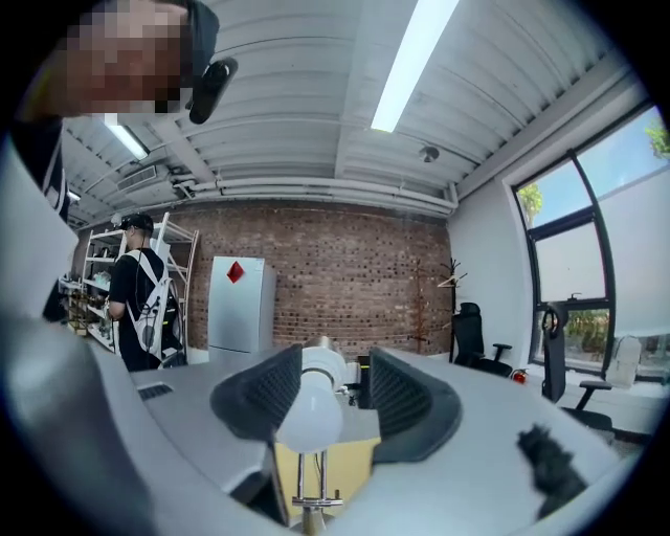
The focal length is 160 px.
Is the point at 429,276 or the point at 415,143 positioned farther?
the point at 429,276

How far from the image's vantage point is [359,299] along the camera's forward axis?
201.5 centimetres

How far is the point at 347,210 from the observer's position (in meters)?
2.21

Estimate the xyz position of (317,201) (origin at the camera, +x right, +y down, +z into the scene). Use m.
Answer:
(-0.290, -0.977, 2.197)

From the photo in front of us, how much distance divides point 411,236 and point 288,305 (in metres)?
2.03

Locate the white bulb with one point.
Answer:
(309, 414)

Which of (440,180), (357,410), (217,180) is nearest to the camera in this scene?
(357,410)

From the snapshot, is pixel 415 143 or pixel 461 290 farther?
pixel 461 290

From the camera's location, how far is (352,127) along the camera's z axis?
1.18 m

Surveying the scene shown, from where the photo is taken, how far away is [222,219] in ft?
6.56

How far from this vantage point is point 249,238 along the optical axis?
6.567ft

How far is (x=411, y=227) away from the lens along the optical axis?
228.1 cm

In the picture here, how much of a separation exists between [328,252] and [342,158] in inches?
46.03

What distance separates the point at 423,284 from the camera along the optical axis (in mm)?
2148

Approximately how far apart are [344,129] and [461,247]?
7.518 ft

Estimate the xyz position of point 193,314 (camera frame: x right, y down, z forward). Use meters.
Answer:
(-2.060, 0.664, 1.737)

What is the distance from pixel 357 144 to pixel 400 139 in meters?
0.51

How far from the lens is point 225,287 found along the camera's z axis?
50.03 inches
